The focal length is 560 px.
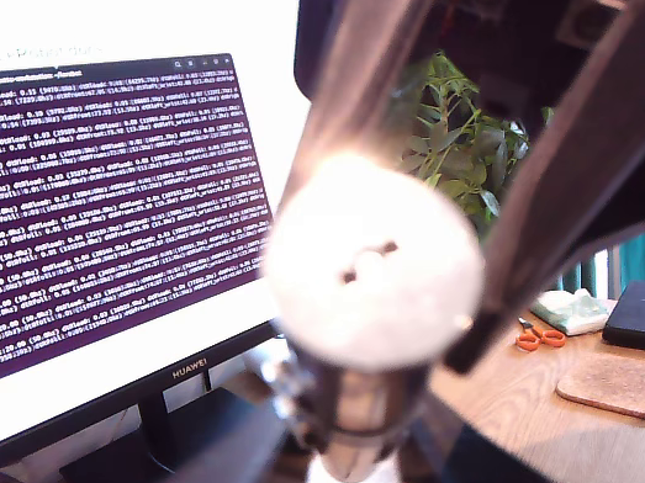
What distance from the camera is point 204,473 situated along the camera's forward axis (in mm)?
84

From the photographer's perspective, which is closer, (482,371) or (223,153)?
(223,153)

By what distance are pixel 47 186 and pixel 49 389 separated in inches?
5.68

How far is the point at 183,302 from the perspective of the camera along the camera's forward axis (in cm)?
46.7

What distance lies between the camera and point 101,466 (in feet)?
1.802

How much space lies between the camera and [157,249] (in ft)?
1.482

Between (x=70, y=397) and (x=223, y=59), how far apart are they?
0.986ft

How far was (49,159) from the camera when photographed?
0.399 metres

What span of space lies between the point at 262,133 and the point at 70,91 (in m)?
0.166

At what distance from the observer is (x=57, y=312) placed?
402 millimetres

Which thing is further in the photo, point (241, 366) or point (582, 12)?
point (241, 366)

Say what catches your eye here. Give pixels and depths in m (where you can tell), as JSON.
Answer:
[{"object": "metallic laser pointer", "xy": [354, 409]}, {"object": "cork coaster", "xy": [619, 385], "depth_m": 0.545}]

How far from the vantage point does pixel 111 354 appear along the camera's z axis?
42.9 centimetres

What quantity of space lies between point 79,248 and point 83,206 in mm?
31

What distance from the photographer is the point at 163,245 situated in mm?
455

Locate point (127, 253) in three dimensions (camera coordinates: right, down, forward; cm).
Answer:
(-15.0, 0.9, 43.5)

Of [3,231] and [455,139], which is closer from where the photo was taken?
[3,231]

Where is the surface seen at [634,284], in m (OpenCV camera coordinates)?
(0.406, 0.056, 0.718)
